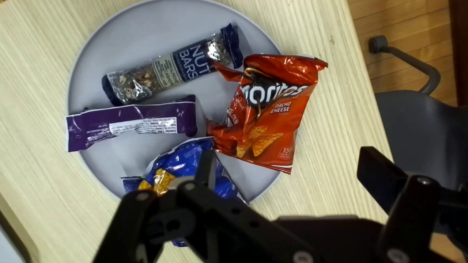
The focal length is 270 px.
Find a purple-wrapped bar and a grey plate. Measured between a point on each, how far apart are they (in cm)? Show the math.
Purple-wrapped bar: pixel (96, 125), depth ~ 28.6 cm
Grey plate: pixel (156, 26), depth ~ 28.9 cm
Gap in the image plane ~ 12.5 cm
Depth gap = 28.9 - 28.6 = 0.3 cm
Distance = sqrt(gap in the image plane**2 + depth gap**2) = sqrt(12.5**2 + 0.3**2) = 12.5 cm
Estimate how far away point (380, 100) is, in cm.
62.6
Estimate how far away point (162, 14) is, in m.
0.285
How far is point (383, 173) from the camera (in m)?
0.131
